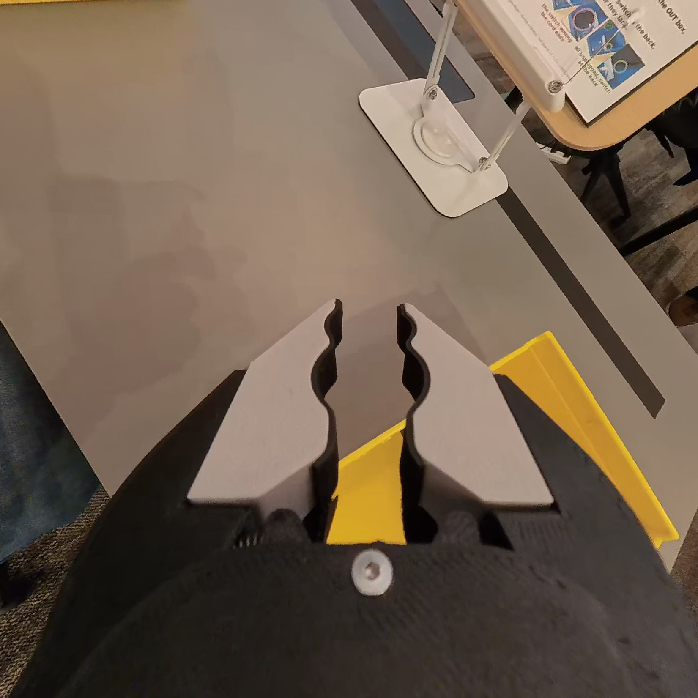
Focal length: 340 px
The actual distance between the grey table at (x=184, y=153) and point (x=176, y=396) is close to 10.2 in.
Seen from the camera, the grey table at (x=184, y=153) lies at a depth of 14.5 in.
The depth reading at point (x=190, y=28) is 16.5 in.
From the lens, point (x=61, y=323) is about 11.5 in away.
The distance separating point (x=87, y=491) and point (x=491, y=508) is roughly 16.0 in.
